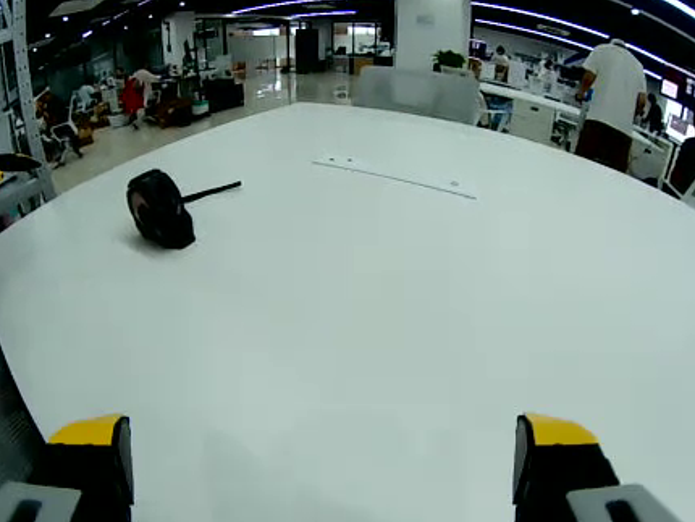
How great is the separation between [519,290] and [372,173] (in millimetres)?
339

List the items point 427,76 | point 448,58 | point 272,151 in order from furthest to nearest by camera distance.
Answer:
point 448,58
point 427,76
point 272,151

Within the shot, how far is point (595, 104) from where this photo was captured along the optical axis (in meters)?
1.935

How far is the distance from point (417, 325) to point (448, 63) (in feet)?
12.143

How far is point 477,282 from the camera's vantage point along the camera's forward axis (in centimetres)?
34.2

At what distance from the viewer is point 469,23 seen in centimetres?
454.7

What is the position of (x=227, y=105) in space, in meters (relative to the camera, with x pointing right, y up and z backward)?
(-1.856, 2.444, -4.726)

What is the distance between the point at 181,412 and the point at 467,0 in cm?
646.2

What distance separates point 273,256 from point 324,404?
19.1 centimetres

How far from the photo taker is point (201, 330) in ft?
0.895

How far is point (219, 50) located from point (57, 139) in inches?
136.77

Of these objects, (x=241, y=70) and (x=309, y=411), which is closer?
(x=309, y=411)

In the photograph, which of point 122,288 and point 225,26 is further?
point 225,26

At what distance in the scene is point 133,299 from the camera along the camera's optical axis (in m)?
0.296

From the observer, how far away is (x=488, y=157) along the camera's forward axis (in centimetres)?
71.9

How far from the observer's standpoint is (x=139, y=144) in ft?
11.530

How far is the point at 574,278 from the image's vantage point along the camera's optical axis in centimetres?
35.0

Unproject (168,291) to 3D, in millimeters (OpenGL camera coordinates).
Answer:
(-180, -31, -311)

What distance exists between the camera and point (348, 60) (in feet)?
18.110

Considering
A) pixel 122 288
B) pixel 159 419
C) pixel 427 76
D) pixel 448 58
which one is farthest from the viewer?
pixel 448 58

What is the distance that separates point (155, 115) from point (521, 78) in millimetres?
5603

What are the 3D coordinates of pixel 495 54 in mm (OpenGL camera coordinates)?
(2772, 3762, -5003)

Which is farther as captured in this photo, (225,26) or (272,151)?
(225,26)
